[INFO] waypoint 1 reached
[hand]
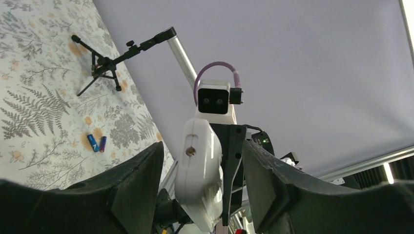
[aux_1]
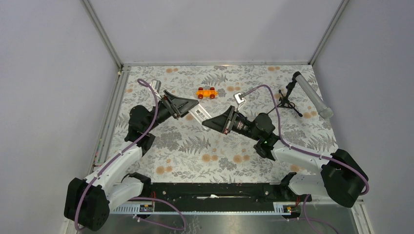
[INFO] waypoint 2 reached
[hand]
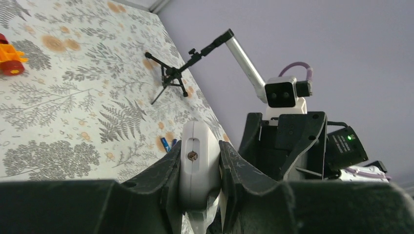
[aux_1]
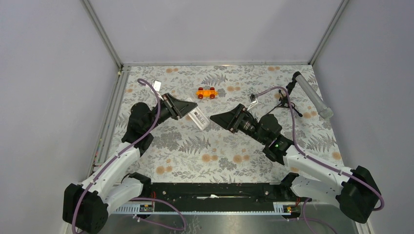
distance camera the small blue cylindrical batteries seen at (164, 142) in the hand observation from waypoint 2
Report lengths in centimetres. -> About 54.1 cm
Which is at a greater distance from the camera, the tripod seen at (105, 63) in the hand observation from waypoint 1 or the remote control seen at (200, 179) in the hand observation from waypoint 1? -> The tripod
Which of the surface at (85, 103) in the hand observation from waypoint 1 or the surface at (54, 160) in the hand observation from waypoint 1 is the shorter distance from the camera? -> The surface at (54, 160) in the hand observation from waypoint 1
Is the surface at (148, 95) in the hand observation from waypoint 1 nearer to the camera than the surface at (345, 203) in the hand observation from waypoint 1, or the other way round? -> The surface at (345, 203) in the hand observation from waypoint 1
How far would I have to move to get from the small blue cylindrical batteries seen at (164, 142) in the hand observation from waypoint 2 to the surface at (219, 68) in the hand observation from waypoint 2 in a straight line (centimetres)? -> About 43.3 cm
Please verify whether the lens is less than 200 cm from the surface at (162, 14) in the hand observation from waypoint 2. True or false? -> True
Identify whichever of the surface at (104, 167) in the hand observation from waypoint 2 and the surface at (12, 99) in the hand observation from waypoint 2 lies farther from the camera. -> The surface at (104, 167) in the hand observation from waypoint 2
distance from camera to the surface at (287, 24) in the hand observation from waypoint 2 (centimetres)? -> About 71.7 cm
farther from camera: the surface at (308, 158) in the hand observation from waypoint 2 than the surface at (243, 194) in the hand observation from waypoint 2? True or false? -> True
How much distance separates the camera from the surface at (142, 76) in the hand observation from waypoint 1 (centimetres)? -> About 83.2 cm
